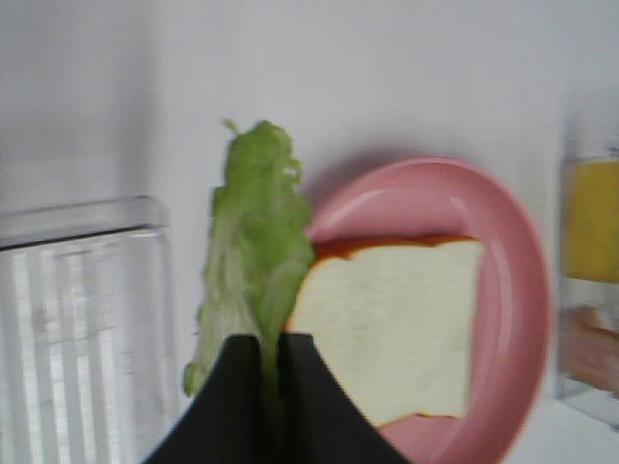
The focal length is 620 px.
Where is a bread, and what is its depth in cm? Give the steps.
Location: (385, 307)
Edge pixels: (385, 240), (385, 423)
Span in pixels = 423 - 240 = 183 px
Real span ≈ 10.0 cm
Depth = focal length × real span / span in pixels = 620 × 10.0 / 183 = 33.9 cm
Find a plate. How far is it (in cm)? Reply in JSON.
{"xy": [424, 196], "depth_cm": 36.8}
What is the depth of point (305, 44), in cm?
33.3
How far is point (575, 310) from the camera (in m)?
0.438
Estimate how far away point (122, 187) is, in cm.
29.0
